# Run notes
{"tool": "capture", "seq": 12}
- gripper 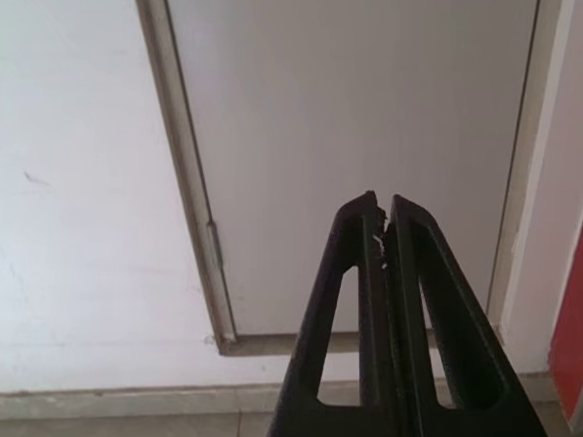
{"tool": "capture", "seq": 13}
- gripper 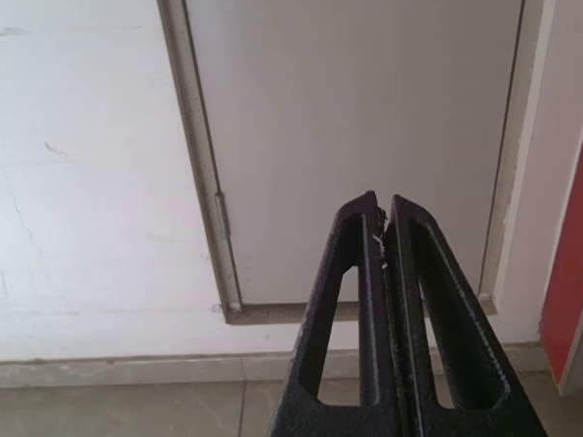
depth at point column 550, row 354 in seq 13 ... 121.8cm
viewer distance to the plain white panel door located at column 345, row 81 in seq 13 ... 103.5cm
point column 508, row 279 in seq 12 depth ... 115.4cm
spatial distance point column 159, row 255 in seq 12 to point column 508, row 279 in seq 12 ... 63.5cm
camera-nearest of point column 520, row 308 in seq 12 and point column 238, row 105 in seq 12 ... Point column 238, row 105 in seq 12
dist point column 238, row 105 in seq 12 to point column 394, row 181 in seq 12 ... 28.2cm
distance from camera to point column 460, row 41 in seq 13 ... 98.2cm
